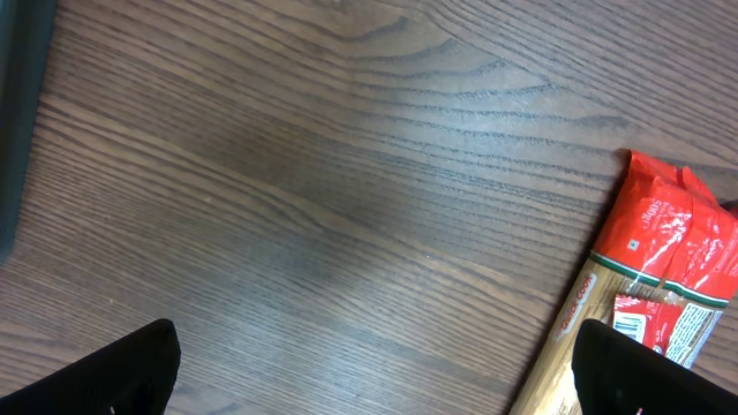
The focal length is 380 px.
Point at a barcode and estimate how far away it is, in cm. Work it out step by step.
Location: (629, 323)
Edges: (614, 324), (643, 329)
Span in the image = √((643 − 614)² + (329 − 324)²) = 29 px
Real span ≈ 1.7 cm
Distance = focal length × real span ÷ span in the image = 380 × 1.7 ÷ 29 = 22.3 cm
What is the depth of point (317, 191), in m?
0.237
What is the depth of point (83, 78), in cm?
22.1
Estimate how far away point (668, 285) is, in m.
0.212
